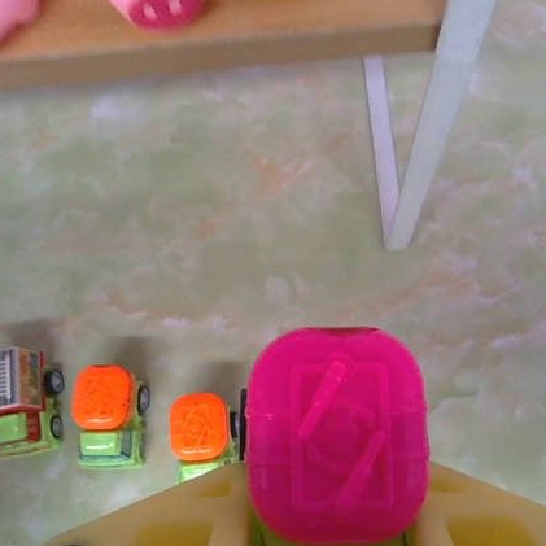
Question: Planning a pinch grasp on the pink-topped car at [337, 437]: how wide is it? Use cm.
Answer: Maybe 2.4 centimeters.

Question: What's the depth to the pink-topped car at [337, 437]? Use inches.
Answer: The camera is 2.6 inches from the pink-topped car at [337, 437].

